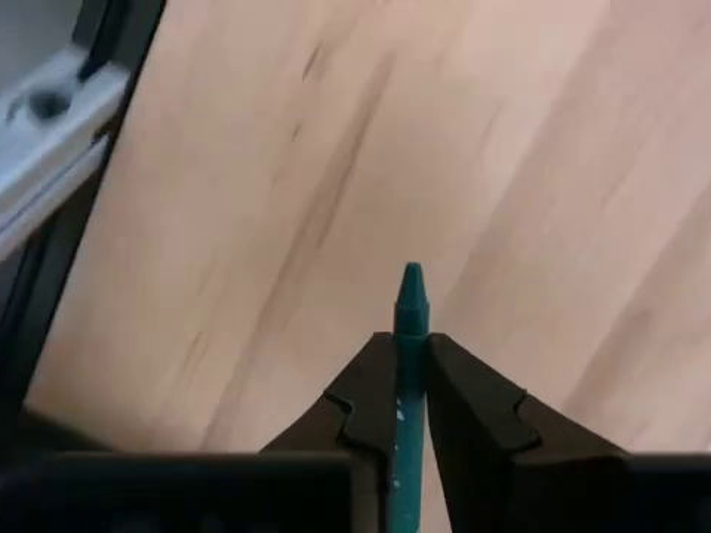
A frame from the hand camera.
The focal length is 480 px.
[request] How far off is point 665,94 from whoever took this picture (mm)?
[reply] Around 116 millimeters.
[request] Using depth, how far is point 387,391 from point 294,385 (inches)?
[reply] ~2.8 inches
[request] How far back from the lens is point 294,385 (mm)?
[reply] I'd estimate 140 millimeters.
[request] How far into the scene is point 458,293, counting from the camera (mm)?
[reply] It's 131 millimeters away.
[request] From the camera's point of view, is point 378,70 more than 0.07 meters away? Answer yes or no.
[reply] yes
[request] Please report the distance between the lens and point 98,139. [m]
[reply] 0.129 meters.
